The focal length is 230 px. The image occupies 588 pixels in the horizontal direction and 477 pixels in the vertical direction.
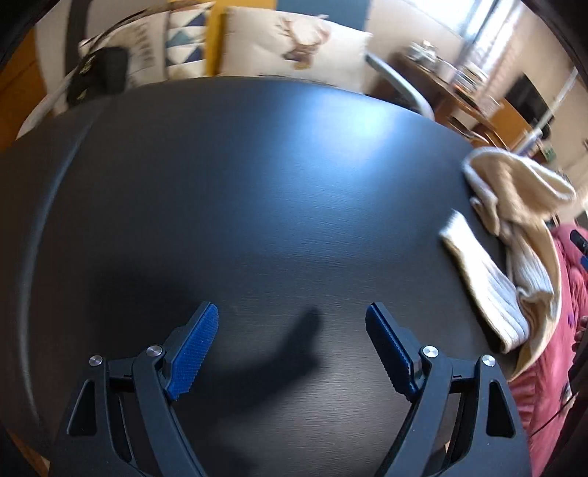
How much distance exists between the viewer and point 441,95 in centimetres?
67.6

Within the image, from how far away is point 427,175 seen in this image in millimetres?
263

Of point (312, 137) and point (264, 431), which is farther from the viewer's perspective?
point (312, 137)

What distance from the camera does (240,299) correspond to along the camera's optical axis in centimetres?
14.7

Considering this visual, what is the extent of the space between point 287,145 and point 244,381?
8.62 inches

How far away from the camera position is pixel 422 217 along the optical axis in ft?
0.728

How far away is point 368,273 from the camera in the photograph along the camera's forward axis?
0.177 metres

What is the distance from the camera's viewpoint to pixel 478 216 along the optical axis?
263mm

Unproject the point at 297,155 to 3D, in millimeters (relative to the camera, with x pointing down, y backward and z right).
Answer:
(-91, -218, 6)

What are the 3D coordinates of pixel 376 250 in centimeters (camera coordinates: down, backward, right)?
(0.6, -18.7, 7.5)

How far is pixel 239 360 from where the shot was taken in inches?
5.07

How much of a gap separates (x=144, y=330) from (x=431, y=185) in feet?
1.137

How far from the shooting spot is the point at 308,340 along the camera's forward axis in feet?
0.473

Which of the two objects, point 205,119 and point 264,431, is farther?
point 205,119

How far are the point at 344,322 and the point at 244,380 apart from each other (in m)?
0.082

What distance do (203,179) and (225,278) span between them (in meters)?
0.092

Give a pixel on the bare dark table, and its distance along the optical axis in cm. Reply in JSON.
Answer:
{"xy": [239, 183], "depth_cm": 18.8}

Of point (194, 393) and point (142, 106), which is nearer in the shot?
point (194, 393)
